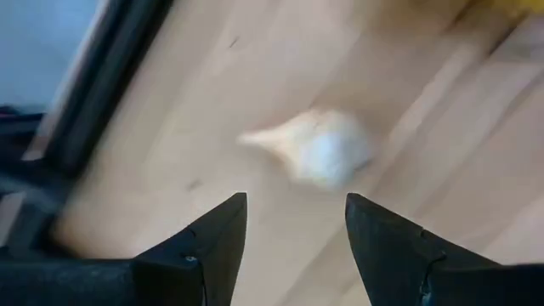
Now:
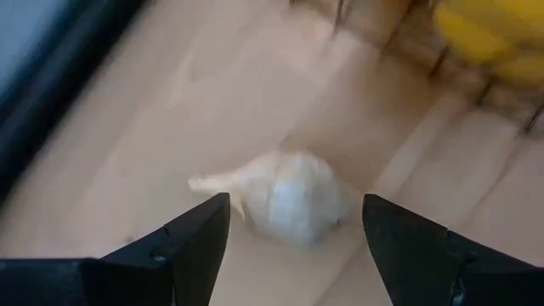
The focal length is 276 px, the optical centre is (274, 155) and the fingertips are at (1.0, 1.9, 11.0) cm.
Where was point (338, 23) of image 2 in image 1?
out of view
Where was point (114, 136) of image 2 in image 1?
[172, 101]
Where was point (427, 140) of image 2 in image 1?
[444, 87]
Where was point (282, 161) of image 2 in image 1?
[317, 121]
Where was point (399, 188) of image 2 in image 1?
[414, 131]
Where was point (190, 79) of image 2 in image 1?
[230, 50]
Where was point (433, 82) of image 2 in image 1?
[455, 25]
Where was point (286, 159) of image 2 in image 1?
[321, 120]
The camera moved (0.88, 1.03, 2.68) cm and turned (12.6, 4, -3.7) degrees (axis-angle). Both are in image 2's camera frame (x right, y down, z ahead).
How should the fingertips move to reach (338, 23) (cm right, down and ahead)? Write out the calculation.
In image 1: out of view, so can't triangulate
Depth by eye ≈ 13.5 cm
Right of the camera = (x - centre x) · depth / focal length = (338 - 274) · 13.5 / 276 = 3.1 cm
Down from the camera = (y - centre y) · depth / focal length = (23 - 155) · 13.5 / 276 = -6.5 cm
From the fingertips = (right, down, depth) - fingertips = (3.1, -6.5, 13.5) - (1.0, 1.9, 11.0) = (2.1, -8.4, 2.5) cm
Would closing now pinch that exact spot? no
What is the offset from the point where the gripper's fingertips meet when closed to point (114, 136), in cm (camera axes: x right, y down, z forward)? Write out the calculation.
In image 1: (172, 101)
Lens distortion: small
With the camera's turn undone = (172, 101) rotated by (-12.6, -4, 3.7) degrees = (154, 155)
Parallax in x = 154 - 114 = 40 px
Pixels from centre = 154 - 274 = -120 px
Depth = (focal length · move right - pixels from centre · move ahead) / parallax = (276 · 0.88 - (-120) · 2.68) / 40 = (242.88 - (-321.6)) / 40 = 564.48 / 40 = 14.1 cm
Right of the camera = (x - centre x) · depth / focal length = (114 - 274) · 14.1 / 276 = -8.2 cm
Down from the camera = (y - centre y) · depth / focal length = (136 - 155) · 14.1 / 276 = -1.0 cm
From the fingertips = (right, down, depth) - fingertips = (-8.2, -1.0, 14.1) - (1.0, 1.9, 11.0) = (-9.2, -2.9, 3.1) cm
Would closing now pinch that exact spot? no
